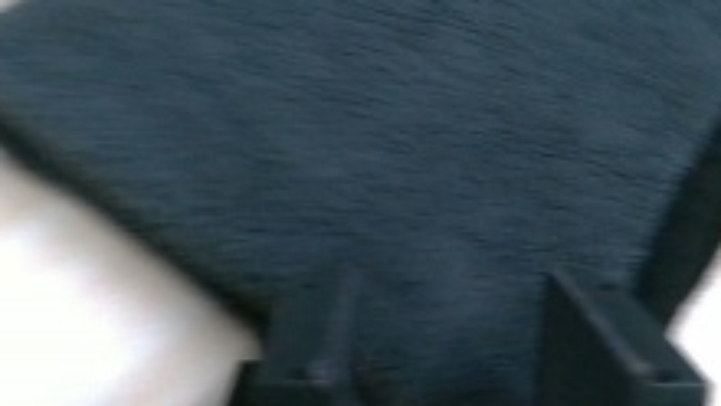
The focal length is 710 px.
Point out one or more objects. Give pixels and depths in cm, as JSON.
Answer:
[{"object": "cloth", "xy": [414, 93], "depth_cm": 16.9}]

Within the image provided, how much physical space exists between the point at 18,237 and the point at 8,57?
4.2cm

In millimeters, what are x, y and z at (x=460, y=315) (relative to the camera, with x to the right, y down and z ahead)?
(18, 20, 126)

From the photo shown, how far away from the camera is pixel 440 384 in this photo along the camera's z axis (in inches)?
4.52

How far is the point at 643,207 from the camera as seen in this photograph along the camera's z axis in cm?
15.6

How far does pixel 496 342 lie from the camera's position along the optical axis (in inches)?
4.84

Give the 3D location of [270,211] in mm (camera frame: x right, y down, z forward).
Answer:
(-18, 2, 142)

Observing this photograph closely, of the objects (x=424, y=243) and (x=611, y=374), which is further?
(x=424, y=243)

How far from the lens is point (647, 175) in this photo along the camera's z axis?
0.532 feet

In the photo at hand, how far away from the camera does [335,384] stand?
0.243 feet

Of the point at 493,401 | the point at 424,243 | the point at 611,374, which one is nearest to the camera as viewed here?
the point at 611,374

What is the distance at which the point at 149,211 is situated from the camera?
143mm

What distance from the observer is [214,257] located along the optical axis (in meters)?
0.138

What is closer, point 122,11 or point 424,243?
point 424,243

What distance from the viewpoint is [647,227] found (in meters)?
0.152

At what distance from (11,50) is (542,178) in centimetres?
12.1

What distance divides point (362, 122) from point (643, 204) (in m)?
0.066
